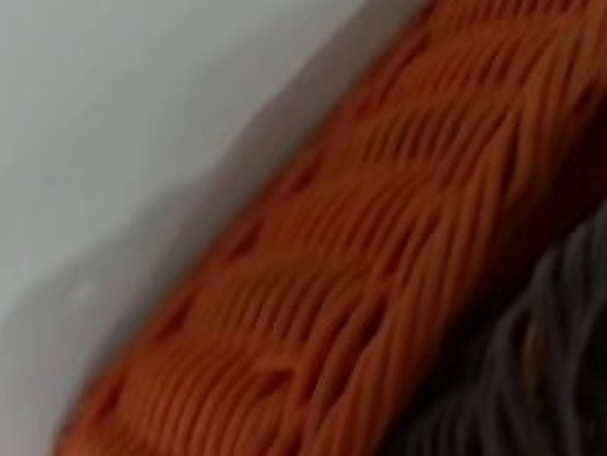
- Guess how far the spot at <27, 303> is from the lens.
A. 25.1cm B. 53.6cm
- A. 25.1cm
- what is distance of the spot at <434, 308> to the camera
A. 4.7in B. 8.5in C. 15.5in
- B. 8.5in
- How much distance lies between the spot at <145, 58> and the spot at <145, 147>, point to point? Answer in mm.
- 18mm
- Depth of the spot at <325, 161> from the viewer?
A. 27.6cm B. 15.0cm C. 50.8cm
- A. 27.6cm
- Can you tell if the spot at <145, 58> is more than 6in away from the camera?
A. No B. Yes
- B. Yes
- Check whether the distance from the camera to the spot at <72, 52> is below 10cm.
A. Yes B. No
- B. No
